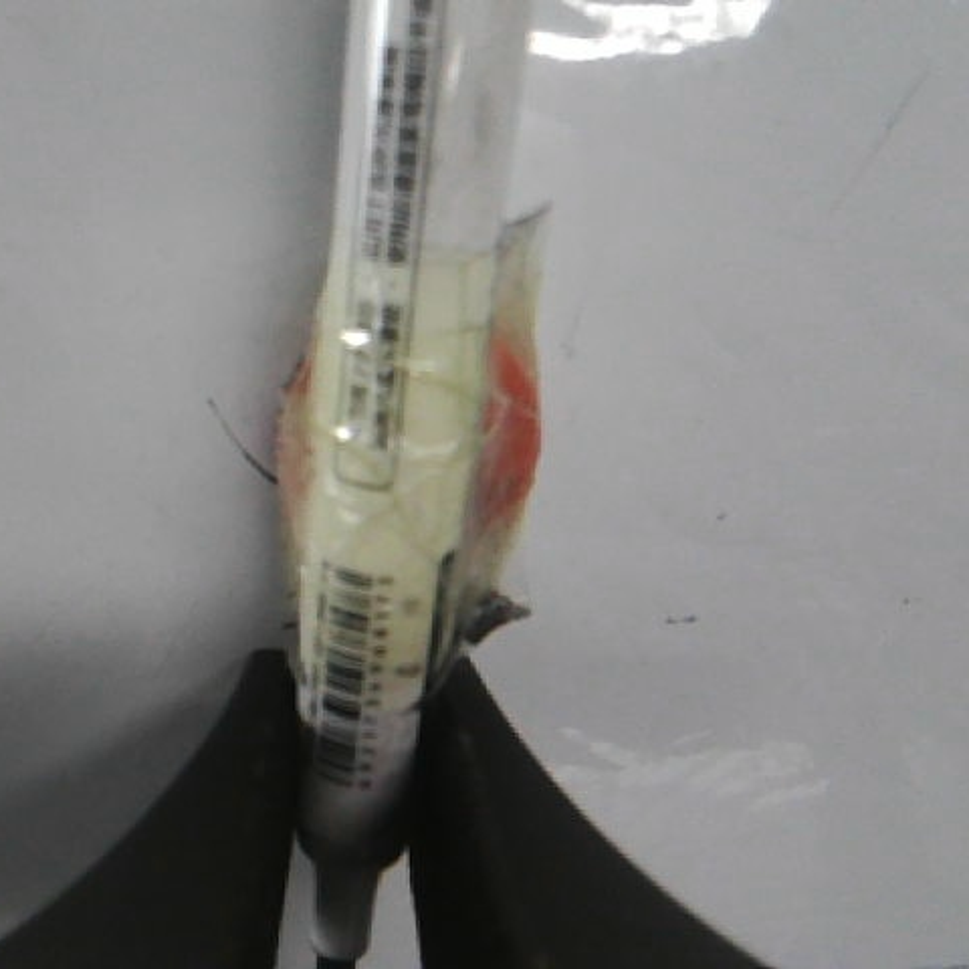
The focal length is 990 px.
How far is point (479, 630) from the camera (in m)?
0.116
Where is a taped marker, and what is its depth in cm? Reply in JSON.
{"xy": [394, 487], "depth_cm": 9.1}
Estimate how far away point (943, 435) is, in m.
0.122
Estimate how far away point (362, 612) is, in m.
0.095
